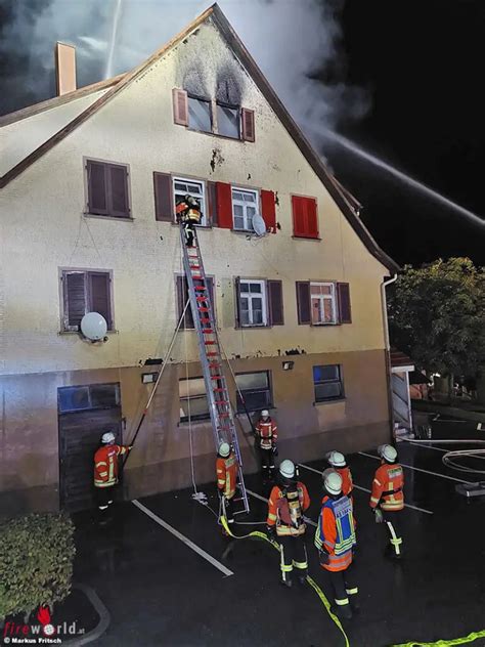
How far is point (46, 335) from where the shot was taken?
9477 mm

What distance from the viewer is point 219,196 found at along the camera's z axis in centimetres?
1202

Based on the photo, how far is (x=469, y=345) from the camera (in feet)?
66.4

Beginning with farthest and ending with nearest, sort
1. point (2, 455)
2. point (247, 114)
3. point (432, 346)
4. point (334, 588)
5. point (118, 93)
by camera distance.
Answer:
point (432, 346)
point (247, 114)
point (118, 93)
point (2, 455)
point (334, 588)

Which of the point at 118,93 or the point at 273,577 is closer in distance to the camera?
the point at 273,577

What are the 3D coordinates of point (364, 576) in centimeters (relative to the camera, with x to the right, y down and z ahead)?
(173, 359, 657)

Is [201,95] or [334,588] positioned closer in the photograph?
[334,588]

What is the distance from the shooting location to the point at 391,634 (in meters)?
5.24

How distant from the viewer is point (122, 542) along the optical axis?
8.12 meters

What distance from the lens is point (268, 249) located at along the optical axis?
12867 millimetres

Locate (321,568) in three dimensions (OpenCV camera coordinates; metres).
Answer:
(1.17, 3.61, 6.83)

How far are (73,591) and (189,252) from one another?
24.1 feet

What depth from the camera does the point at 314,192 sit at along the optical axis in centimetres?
1393

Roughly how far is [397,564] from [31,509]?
22.2 ft

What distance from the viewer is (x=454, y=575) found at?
21.3ft

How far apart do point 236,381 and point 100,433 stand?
379 centimetres

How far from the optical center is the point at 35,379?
9.30 metres

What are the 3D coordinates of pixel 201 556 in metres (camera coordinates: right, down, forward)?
(-0.67, 3.74, 7.44)

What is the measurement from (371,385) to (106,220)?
9.29 m

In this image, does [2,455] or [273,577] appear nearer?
[273,577]

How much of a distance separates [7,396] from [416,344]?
59.6 feet

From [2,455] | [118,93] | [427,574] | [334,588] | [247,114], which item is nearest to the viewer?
[334,588]

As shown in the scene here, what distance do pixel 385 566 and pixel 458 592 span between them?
42.3 inches
